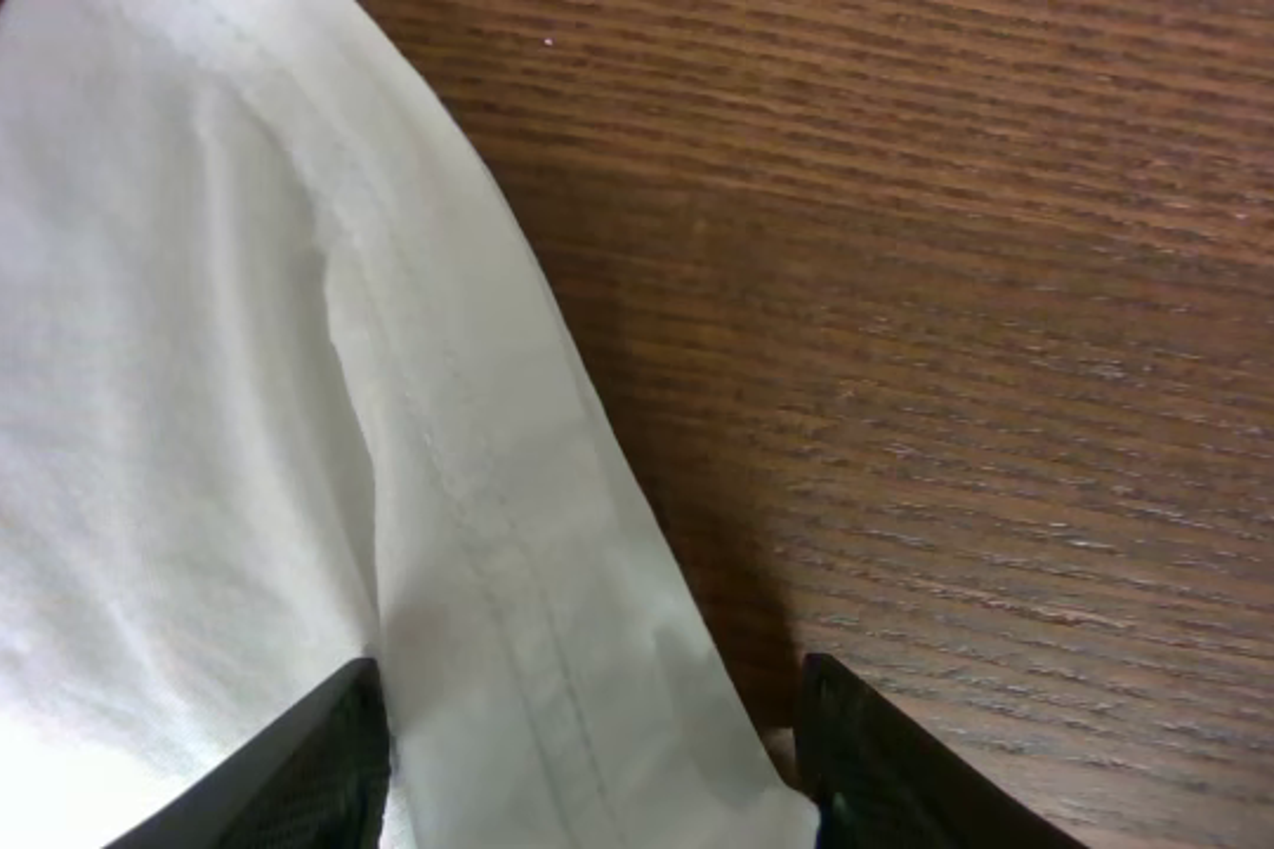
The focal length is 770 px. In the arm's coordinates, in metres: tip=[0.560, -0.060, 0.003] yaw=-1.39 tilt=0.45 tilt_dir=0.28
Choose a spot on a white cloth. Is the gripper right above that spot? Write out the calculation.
White cloth: pixel (230, 458)
Spot straight below the gripper: (591, 692)
Gap right in the image ≈ -0.048 m
Gap up in the image ≈ 0.028 m
Image right, in the arm's axes = (cos(yaw), sin(yaw)) = (cos(-1.39), sin(-1.39)) = (0.180, -0.984)
Image up, in the arm's axes = (-sin(yaw), cos(yaw)) = (0.984, 0.180)
Move = gap right × image right + gap up × image up = -0.048 × (0.180, -0.984) + 0.028 × (0.984, 0.180) = (0.019, 0.052) m
New position = tip + move = (0.560, -0.060) + (0.019, 0.052) = (0.579, -0.008) m
Distance to move = √(0.019² + 0.052²) = 0.055 m
Lined up (within 0.02 m)? 0.055 ≥ 0.02, so no
